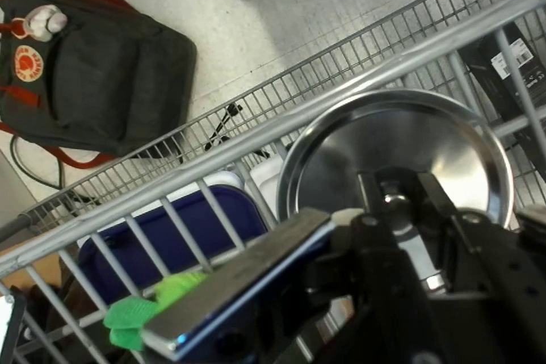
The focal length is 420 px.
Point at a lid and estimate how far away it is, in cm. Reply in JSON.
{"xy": [395, 137], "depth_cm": 17.2}
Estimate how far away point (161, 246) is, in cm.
63.7
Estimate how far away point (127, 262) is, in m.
0.64
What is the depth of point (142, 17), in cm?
79.1
